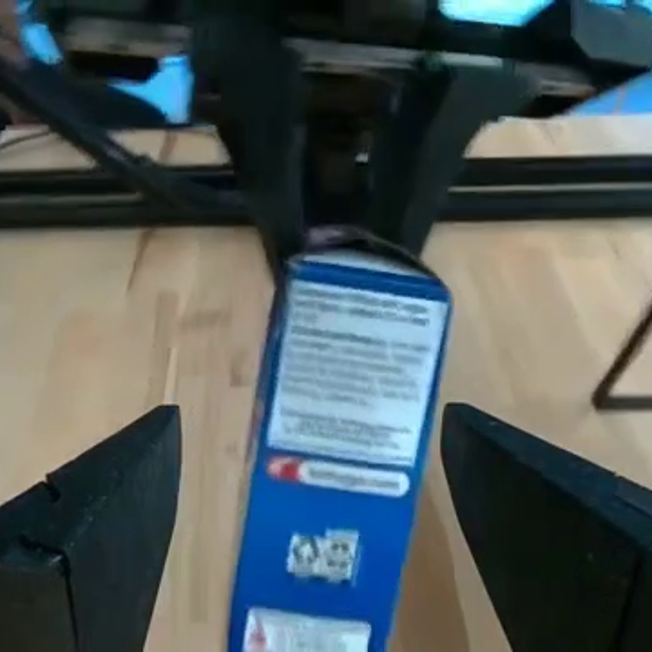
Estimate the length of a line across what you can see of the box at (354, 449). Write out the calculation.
True span ≈ 4.2 cm
Edge pixels: (253, 434), (425, 461)
Span in pixels = √((425 − 253)² + (461 − 434)²) = 174 px
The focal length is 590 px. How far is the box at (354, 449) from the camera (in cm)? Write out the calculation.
Distance = focal length × true span ÷ span in pixels = 590 × 4.2 ÷ 174 = 14.2 cm
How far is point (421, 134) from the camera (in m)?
0.18
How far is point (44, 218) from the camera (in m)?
0.54
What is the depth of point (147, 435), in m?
0.09
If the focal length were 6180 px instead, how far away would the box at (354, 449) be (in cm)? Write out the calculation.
Distance = focal length × true span ÷ span in pixels = 6180 × 4.2 ÷ 174 = 149.2 cm
